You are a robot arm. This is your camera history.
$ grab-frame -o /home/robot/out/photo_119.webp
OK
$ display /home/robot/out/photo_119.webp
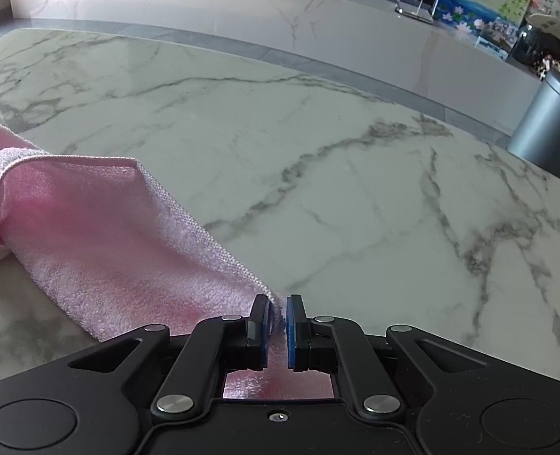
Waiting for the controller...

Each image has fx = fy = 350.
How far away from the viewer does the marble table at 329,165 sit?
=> 34.0 centimeters
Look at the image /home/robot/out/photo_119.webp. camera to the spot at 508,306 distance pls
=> 26.2 centimeters
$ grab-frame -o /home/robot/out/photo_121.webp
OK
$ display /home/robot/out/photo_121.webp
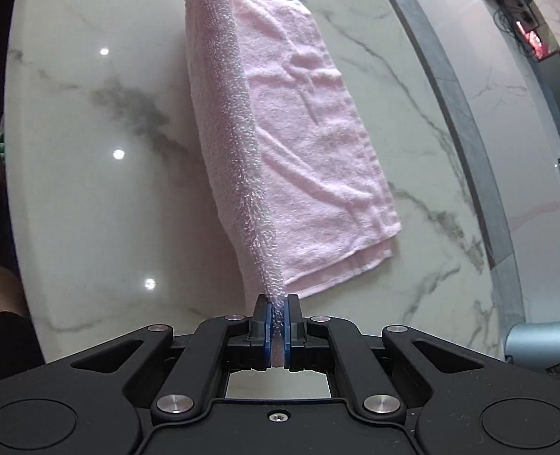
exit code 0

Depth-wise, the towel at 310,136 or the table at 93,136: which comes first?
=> the table
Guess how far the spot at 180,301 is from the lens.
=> 27.1 centimeters
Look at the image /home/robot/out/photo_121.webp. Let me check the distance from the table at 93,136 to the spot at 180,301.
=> 15.6 centimeters
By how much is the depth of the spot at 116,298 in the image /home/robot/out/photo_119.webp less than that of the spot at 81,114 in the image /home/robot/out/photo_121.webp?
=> 7.3 centimeters
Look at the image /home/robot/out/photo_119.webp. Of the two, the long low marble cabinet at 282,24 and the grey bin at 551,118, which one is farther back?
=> the long low marble cabinet
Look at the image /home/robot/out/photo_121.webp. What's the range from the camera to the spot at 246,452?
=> 4.7 centimeters
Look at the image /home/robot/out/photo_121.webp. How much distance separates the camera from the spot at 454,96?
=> 124.1 centimeters
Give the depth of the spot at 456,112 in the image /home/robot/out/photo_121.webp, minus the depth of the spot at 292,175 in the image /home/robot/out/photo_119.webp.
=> 89.6 centimeters
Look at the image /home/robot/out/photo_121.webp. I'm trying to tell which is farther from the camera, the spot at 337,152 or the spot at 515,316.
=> the spot at 515,316
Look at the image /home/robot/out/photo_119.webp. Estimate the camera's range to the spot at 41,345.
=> 19.3 centimeters
